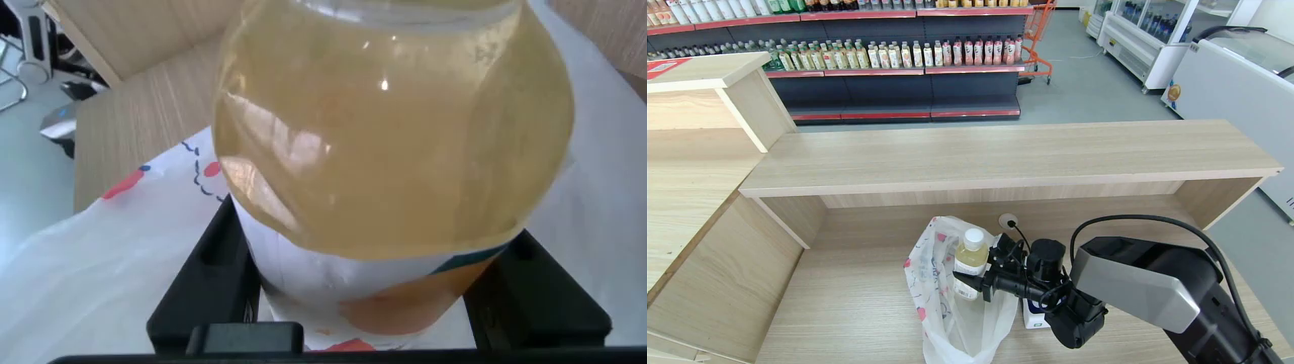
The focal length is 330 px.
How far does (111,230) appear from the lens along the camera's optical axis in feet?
0.516

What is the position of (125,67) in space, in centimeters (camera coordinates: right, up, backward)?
(-28.9, 16.4, -48.1)

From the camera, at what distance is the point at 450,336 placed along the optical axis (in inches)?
6.87

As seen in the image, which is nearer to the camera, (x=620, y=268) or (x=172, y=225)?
(x=620, y=268)

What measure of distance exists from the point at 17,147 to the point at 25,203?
0.496 meters

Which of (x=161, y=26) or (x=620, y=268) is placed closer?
(x=620, y=268)

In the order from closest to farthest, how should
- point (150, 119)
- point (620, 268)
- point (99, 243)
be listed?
point (620, 268) < point (99, 243) < point (150, 119)

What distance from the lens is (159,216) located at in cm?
16.9

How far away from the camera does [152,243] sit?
16.8 centimetres

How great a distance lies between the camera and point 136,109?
1.382 ft

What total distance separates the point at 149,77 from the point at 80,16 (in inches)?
4.03

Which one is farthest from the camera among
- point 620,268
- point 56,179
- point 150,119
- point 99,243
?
point 56,179

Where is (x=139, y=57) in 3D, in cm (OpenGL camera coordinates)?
(-26.7, 17.9, -47.7)

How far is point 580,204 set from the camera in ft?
0.494

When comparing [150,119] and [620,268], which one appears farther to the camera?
[150,119]

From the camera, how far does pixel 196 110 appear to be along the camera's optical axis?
384mm

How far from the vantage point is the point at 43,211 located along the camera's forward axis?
1.325m

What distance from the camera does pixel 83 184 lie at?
0.343 m

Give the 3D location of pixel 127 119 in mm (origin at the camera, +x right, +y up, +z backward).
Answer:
(-244, 76, -408)

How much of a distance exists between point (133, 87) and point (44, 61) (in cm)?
122.6

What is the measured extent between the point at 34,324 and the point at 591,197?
266mm

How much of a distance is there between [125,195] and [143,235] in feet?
0.072

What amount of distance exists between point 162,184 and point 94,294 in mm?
61
